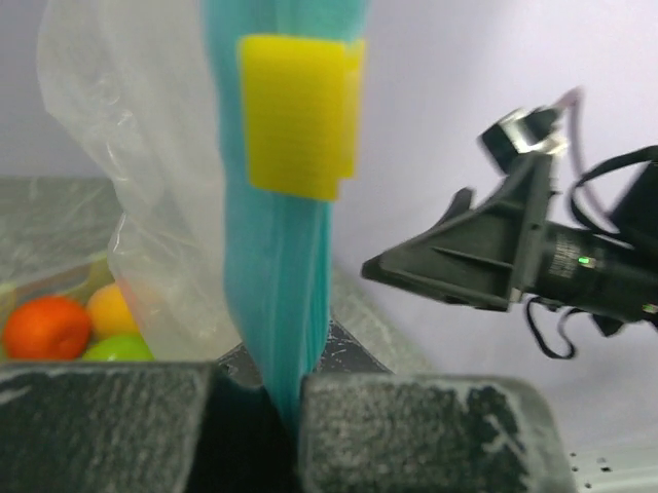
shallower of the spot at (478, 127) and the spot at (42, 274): the spot at (42, 274)
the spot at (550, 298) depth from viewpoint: 11.6 inches
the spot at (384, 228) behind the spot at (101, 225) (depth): 9.5 inches
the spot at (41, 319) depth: 15.4 inches
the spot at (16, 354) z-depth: 14.9 inches
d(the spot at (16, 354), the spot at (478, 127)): 28.9 inches
